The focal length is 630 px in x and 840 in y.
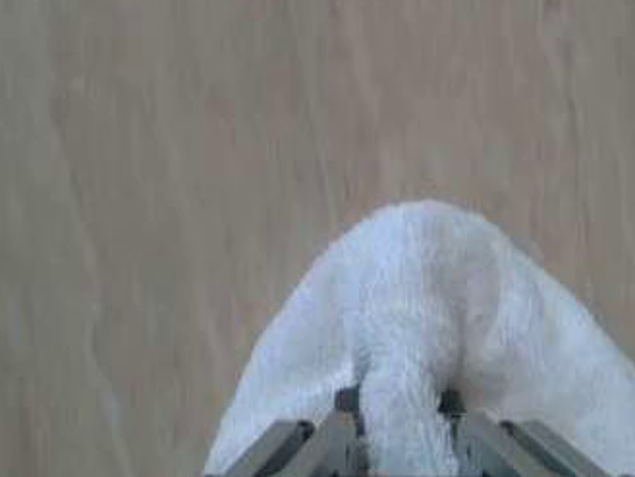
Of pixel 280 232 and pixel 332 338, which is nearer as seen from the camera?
pixel 332 338

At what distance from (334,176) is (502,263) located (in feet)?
0.258

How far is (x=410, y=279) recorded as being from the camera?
0.684 ft

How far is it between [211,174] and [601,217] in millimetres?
170

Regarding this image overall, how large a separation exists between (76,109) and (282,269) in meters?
0.099

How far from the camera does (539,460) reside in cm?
15.8

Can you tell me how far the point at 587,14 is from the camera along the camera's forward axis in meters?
0.260

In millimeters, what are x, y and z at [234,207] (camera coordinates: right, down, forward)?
(-34, -10, 267)

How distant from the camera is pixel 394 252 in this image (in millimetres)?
213

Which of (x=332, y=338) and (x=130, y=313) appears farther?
(x=130, y=313)

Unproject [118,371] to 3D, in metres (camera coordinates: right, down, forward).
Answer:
(-0.083, 0.042, 0.271)

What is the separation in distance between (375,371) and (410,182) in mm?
89

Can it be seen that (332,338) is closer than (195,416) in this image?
Yes

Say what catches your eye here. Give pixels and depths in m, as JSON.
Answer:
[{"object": "towel", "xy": [415, 309], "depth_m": 0.204}]

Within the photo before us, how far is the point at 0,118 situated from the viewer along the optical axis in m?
0.265

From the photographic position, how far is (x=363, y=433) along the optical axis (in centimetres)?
18.4

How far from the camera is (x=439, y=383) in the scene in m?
0.196

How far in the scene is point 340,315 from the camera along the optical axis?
0.216 m
